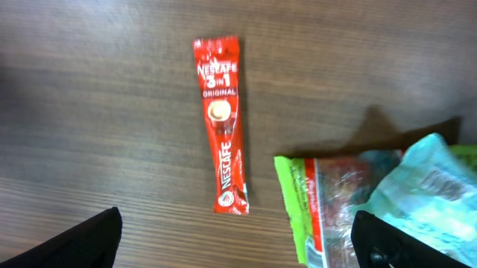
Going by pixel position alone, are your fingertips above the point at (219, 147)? No.
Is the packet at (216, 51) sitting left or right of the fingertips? Left.
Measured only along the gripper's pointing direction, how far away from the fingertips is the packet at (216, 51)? 11.0 centimetres.
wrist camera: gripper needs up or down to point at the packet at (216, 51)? Up.
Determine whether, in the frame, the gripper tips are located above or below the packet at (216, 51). Below.
